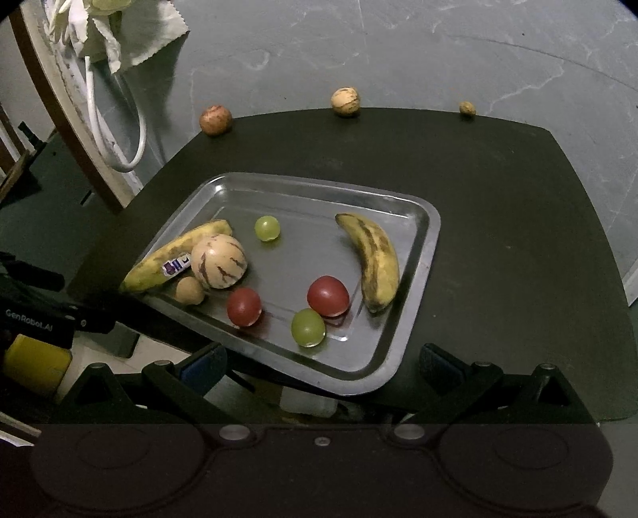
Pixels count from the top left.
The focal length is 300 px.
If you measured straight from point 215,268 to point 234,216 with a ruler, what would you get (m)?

roughly 0.129 meters

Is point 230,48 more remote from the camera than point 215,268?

Yes

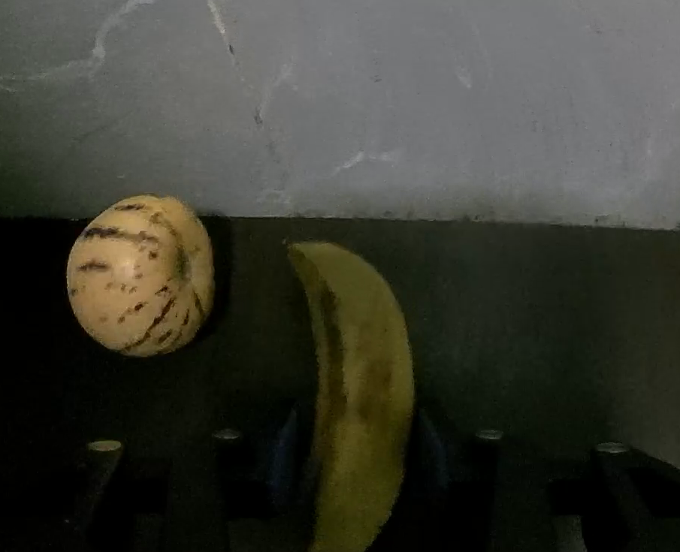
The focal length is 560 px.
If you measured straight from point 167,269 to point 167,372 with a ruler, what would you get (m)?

roughly 0.056 meters

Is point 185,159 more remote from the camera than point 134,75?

Yes

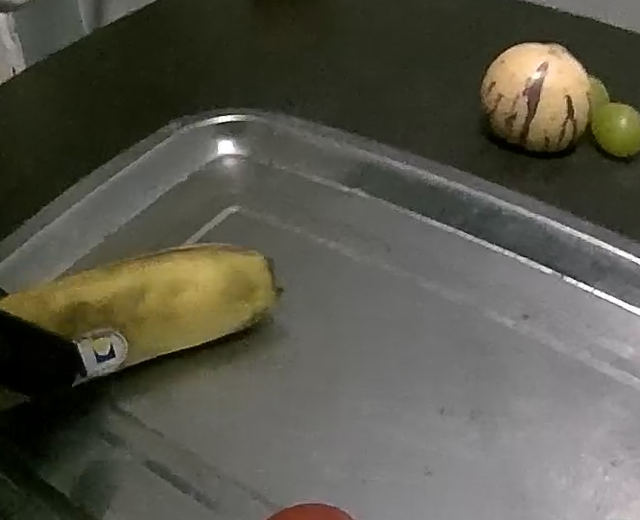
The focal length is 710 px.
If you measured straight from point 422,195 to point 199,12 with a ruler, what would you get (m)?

roughly 0.293 meters

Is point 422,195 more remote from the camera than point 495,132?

No

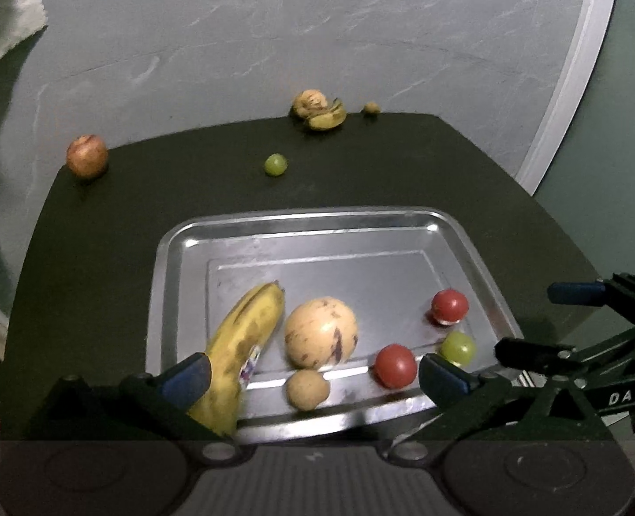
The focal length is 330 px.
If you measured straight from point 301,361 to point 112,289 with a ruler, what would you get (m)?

roughly 0.205 meters

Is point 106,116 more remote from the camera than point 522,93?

No

